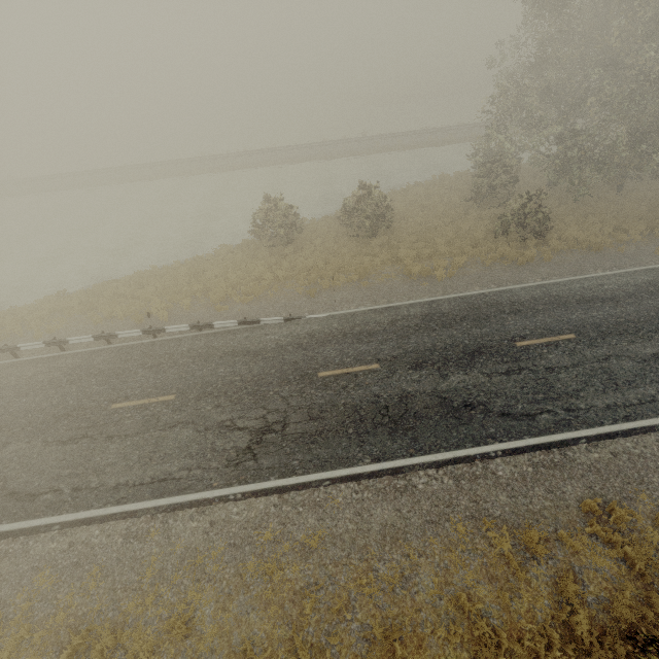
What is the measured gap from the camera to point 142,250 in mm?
23266

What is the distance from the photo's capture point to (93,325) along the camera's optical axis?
16031 millimetres

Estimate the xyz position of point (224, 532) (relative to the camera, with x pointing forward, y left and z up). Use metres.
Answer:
(8.52, 2.70, -5.26)

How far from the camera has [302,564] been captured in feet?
25.7

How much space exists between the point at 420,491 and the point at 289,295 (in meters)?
10.7

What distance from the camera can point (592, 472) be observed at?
8828 millimetres

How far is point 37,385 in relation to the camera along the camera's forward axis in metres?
12.9

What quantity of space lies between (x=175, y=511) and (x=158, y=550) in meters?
0.92

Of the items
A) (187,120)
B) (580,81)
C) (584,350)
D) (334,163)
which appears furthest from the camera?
(187,120)

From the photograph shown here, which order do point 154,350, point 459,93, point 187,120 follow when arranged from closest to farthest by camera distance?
point 154,350 < point 459,93 < point 187,120

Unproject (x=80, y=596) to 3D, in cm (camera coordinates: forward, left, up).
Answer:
(776, 585, -629)

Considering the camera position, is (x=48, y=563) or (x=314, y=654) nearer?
(x=314, y=654)

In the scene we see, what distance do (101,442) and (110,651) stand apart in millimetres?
5541

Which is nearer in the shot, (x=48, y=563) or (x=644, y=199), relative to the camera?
(x=48, y=563)

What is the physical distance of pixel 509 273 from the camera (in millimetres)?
16219

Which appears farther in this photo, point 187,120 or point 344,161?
point 187,120

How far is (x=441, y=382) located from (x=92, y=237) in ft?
94.3

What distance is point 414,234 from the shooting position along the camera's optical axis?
1955 centimetres

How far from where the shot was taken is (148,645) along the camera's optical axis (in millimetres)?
6852

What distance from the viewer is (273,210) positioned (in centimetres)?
1948

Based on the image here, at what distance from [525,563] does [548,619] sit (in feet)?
3.17
